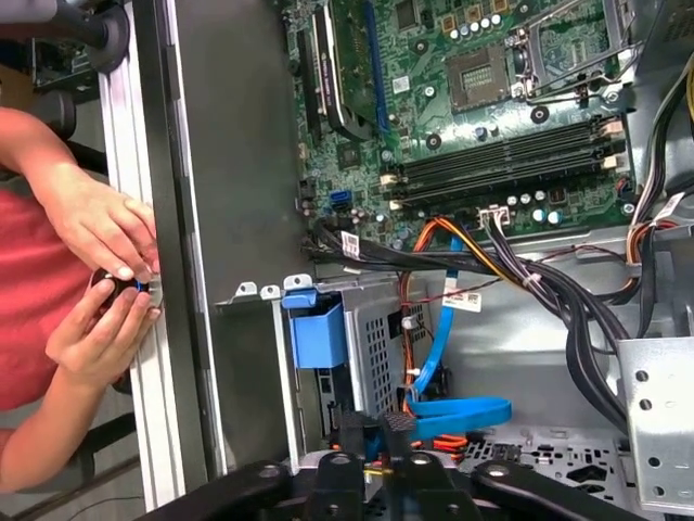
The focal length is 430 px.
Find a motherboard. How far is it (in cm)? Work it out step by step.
Pixel: (466, 111)
Edges: (298, 127), (627, 108)
Apparent span = sqrt((627 - 298)^2 + (127 - 108)^2) = 330 px
Real span: about 24.9 cm
Distance = focal length * real span / apparent span = 430 * 24.9 / 330 = 32.4 cm
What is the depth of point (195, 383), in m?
0.234
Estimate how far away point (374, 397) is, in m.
0.237
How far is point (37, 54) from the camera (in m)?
1.793
